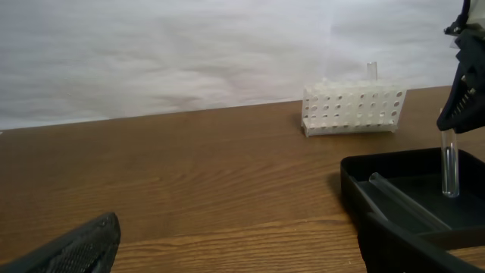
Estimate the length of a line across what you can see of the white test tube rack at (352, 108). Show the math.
Real size: about 18.8 cm
Opposite edges: (302, 101), (405, 95)
Size in pixels = sqrt((405 - 302)^2 + (101 - 95)^2) = 103 px
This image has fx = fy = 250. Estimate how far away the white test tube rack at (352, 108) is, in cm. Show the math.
Depth = focal length * real size / size in pixels = 250 * 18.8 / 103 = 45.6 cm
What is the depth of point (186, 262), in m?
0.272
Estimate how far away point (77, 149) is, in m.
0.502
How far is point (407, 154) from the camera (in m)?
0.346
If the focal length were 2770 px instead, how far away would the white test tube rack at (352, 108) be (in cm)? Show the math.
Depth = focal length * real size / size in pixels = 2770 * 18.8 / 103 = 505.6 cm
